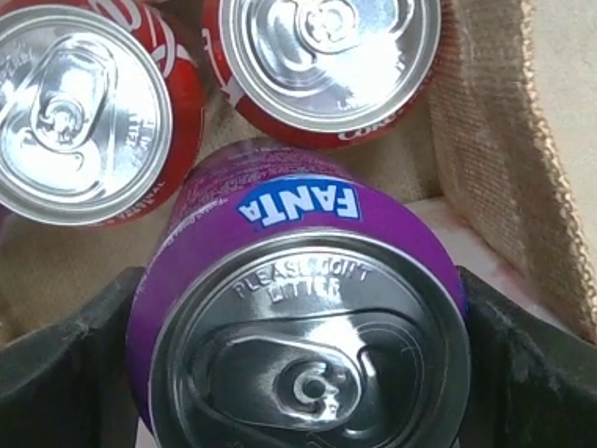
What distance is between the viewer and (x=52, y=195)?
0.510 feet

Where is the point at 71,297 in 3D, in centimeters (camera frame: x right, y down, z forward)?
(-10.3, 3.3, 28.1)

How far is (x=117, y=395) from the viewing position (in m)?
0.107

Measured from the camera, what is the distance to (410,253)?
3.99 inches

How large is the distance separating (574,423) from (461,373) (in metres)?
0.033

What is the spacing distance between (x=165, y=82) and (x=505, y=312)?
0.315 ft

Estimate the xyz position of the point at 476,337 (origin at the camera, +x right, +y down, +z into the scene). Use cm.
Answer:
(3.2, 2.0, 11.1)

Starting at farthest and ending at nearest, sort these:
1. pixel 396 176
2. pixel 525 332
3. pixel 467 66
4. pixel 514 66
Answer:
pixel 396 176
pixel 467 66
pixel 514 66
pixel 525 332

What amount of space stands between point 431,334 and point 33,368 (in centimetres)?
6.1

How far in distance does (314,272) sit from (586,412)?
0.044 metres

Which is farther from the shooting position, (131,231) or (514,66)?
(131,231)

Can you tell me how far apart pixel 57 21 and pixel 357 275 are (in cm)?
9.9

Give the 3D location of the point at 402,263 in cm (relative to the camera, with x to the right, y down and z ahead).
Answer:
(1.7, 0.6, 10.1)

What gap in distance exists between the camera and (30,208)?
15.6 cm

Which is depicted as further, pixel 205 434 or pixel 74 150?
pixel 74 150

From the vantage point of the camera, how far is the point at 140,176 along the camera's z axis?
0.156m

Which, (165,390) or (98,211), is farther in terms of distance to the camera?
(98,211)

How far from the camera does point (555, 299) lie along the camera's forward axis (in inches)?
5.93

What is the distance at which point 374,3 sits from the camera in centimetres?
14.7

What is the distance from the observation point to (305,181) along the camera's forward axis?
10.8 centimetres

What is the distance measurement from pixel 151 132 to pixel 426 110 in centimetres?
14.7

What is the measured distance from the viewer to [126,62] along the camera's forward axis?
149 millimetres

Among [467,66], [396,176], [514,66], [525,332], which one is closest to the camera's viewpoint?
[525,332]
